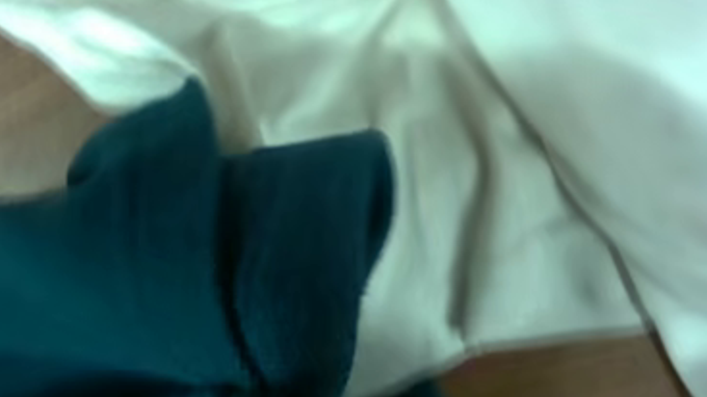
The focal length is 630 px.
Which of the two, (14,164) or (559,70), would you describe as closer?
(559,70)

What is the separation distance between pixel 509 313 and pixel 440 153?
0.148 ft

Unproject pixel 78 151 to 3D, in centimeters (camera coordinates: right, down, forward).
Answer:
(-8.7, -1.5, 19.0)

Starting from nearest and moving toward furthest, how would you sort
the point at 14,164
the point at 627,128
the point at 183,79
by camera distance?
the point at 627,128 < the point at 183,79 < the point at 14,164

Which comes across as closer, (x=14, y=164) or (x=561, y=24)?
(x=561, y=24)

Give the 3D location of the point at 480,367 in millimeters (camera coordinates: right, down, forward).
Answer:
(35, 48, 179)

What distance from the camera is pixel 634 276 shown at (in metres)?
0.16

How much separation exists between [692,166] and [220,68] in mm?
117

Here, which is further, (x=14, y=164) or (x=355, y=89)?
(x=14, y=164)

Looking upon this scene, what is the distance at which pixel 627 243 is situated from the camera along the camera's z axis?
0.520 ft

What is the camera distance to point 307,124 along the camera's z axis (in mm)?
163

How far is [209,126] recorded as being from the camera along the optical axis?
0.538 feet

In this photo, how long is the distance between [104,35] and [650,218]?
0.491 ft

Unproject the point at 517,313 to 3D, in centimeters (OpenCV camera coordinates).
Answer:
(4.2, 3.0, 16.5)

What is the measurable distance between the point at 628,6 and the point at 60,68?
0.524ft

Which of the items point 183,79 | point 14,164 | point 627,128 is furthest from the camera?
point 14,164

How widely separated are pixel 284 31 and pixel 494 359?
0.352 ft

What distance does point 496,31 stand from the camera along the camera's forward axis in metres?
0.16

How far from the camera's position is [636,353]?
172mm

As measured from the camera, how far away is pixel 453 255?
6.45 inches

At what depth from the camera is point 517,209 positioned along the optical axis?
0.16 meters

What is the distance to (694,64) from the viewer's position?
0.15 m

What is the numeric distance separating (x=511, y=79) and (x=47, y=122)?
14.3 centimetres
